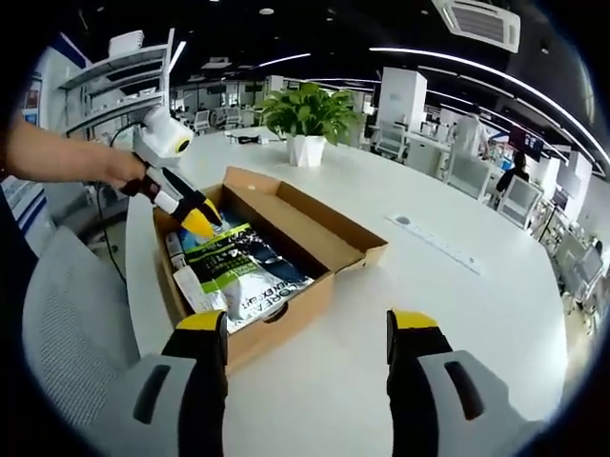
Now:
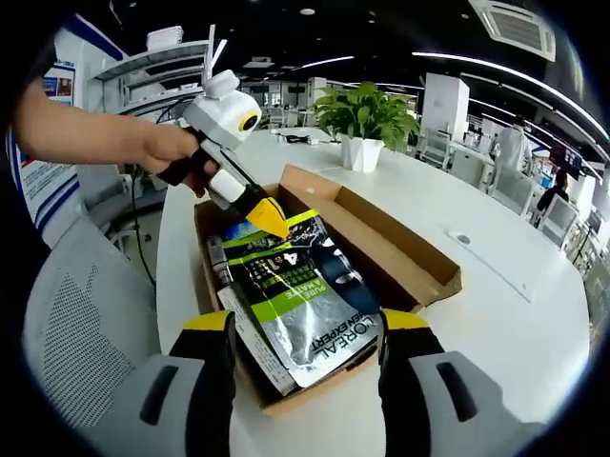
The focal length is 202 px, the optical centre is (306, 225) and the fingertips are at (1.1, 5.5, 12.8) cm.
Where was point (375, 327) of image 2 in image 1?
[297, 291]
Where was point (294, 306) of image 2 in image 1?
[231, 281]
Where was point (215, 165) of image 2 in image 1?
[157, 186]
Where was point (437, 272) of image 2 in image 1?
[360, 246]
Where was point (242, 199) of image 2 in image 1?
[177, 211]
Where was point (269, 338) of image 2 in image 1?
[212, 304]
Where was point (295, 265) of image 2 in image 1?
[236, 256]
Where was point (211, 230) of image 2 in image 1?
[168, 228]
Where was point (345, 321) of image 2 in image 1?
[271, 287]
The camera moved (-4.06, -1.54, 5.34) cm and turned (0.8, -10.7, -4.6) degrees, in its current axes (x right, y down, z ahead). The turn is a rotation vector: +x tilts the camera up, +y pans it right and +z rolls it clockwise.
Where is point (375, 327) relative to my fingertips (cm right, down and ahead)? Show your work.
In image 1: (297, 291)
Lens distortion: too large to triangulate
Depth ≈ 15.8 cm
Right of the camera ≈ 6.2 cm
Down from the camera ≈ 9.2 cm
From the fingertips = (right, down, depth) − fingertips = (6.2, 9.2, 15.8) − (1.1, 5.5, 12.8) = (5.1, 3.7, 3.0) cm
Between the fingers? no
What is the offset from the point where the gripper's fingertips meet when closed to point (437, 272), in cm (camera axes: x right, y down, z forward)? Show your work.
In image 1: (360, 246)
Lens distortion: too large to triangulate
Depth ≈ 26.4 cm
Right of the camera ≈ 20.7 cm
Down from the camera ≈ 7.5 cm
From the fingertips = (right, down, depth) − fingertips = (20.7, 7.5, 26.4) − (1.1, 5.5, 12.8) = (19.6, 2.0, 13.6) cm
Between the fingers? no
